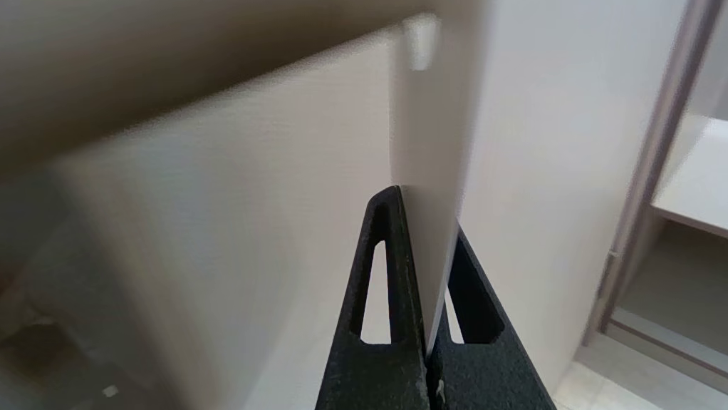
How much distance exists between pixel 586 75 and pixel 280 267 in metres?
0.389

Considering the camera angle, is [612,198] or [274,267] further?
[612,198]

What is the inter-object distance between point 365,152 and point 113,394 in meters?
0.144

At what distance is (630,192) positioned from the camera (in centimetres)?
85.3

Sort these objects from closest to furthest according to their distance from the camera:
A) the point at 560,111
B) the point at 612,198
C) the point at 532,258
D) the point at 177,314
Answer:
the point at 177,314
the point at 560,111
the point at 532,258
the point at 612,198

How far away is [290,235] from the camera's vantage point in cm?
20.4

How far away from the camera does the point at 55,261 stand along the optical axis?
0.130 meters

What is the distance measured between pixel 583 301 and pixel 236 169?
2.965ft

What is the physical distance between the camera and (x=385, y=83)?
0.727 ft

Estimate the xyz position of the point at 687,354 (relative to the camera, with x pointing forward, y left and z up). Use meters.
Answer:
(1.009, -0.721, -0.333)

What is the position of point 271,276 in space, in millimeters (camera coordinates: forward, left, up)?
(203, 41, -32)

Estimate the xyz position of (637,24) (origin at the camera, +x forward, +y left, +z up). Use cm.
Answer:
(52.9, -31.0, 20.4)

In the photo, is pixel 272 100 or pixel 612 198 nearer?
pixel 272 100

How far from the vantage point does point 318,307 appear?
9.29 inches

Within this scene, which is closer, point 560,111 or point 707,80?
point 560,111

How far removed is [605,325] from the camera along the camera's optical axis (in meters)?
1.108

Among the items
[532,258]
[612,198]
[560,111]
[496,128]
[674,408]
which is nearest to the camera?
[496,128]

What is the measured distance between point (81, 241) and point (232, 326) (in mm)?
77

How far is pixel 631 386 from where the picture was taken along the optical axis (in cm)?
102.4

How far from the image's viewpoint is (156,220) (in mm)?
152

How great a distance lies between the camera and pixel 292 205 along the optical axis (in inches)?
7.87

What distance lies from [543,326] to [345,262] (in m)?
0.537

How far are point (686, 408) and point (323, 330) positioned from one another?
1094 millimetres
